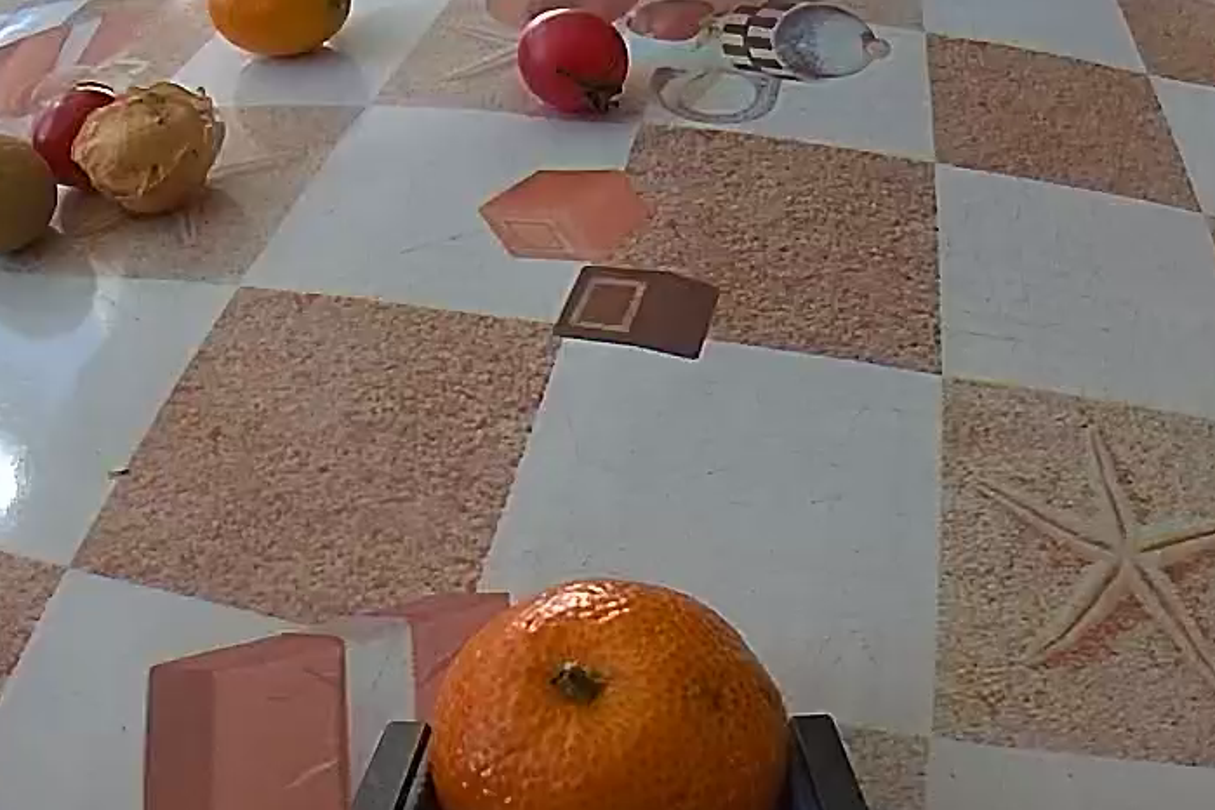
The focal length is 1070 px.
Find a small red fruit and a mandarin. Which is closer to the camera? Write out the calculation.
Small red fruit: at (577, 59), depth ≈ 21.3 cm
Mandarin: at (605, 750), depth ≈ 9.7 cm
Comparison: 9.7 < 21.3
Closer to the camera: mandarin
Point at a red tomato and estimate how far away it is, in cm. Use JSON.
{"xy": [56, 131], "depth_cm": 20.4}
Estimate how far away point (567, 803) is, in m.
0.096
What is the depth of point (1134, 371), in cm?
17.2
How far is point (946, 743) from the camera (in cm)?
13.0
